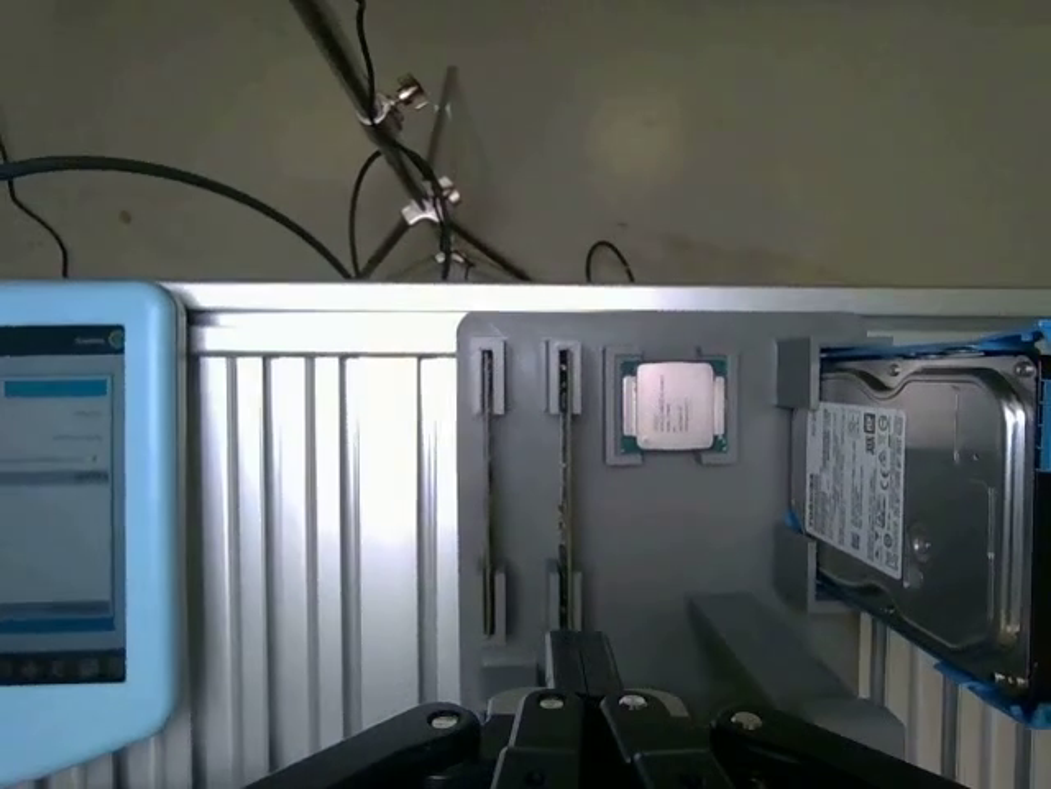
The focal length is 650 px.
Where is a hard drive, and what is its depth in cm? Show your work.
Location: (925, 492)
Edge pixels: (925, 357), (928, 650)
Size in the image = √((928 − 925)² + (650 − 357)²) = 293 px
True size ≈ 10.0 cm
Distance = focal length × true size ÷ size in the image = 650 × 10.0 ÷ 293 = 22.2 cm
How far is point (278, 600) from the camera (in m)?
0.335
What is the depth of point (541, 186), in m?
1.183
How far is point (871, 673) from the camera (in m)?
0.342
